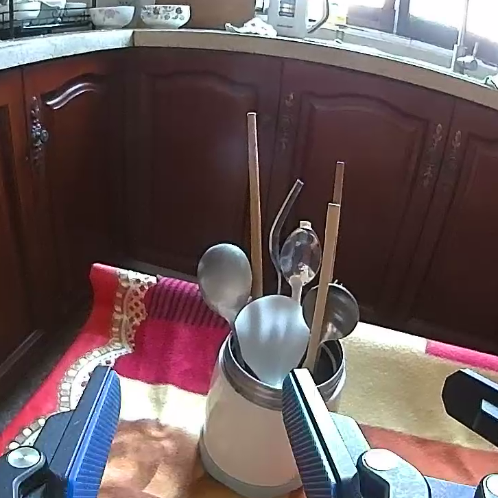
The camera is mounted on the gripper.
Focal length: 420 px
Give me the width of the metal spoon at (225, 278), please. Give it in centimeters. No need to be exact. 4
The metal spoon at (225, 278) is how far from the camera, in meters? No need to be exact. 0.29
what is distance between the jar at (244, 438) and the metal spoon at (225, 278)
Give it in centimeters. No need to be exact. 11
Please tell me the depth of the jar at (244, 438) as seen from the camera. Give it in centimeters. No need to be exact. 27
